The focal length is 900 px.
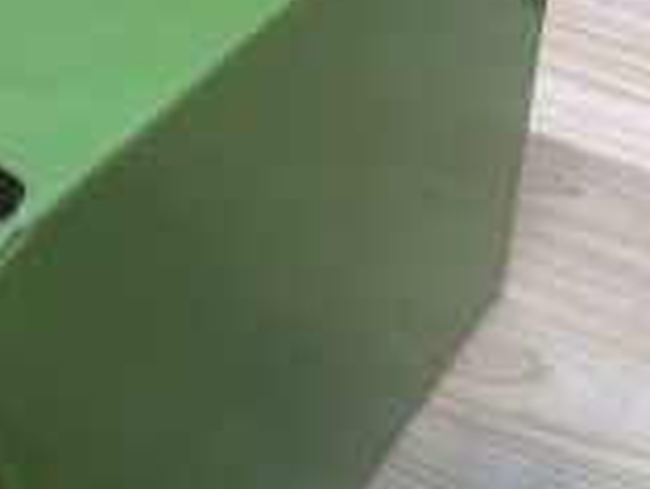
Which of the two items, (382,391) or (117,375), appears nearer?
(117,375)

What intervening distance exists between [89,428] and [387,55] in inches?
2.58

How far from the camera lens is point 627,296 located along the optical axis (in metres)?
0.236

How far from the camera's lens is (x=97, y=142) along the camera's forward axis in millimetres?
86

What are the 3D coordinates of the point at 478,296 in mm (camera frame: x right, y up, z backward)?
(37, -13, -219)

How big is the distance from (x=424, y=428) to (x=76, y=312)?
13.6 centimetres

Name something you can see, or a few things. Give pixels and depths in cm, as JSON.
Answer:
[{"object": "lid", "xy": [267, 217], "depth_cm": 11.6}]

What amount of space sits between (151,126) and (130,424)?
3.8 centimetres

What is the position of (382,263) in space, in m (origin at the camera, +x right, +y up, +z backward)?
(0.010, -0.003, -0.158)

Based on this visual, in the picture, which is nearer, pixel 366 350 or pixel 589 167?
pixel 366 350

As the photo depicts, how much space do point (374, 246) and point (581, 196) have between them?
129mm

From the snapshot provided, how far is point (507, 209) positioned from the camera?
21.1 cm

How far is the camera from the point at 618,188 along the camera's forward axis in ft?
0.865

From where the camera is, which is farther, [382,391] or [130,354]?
[382,391]

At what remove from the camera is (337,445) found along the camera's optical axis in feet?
0.565

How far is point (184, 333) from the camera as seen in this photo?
109mm

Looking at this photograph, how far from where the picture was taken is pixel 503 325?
0.760 feet

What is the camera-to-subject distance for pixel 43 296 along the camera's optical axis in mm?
84
